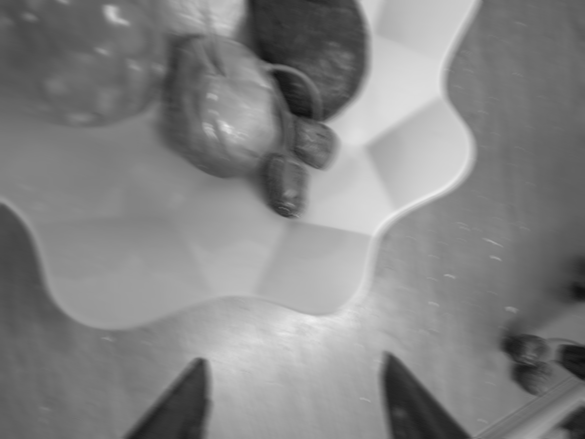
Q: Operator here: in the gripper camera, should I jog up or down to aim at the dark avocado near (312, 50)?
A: In the picture, up.
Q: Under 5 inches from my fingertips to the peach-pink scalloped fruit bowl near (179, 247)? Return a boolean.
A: True
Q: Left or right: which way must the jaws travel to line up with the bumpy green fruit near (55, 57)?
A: From what I can see, left.
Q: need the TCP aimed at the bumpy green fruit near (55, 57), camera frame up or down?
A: Up, toward the bumpy green fruit near (55, 57).
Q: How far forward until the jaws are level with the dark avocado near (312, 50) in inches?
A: Approximately 3.0 inches.
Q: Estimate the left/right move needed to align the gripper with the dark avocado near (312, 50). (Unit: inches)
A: 0.3 inches right or so.
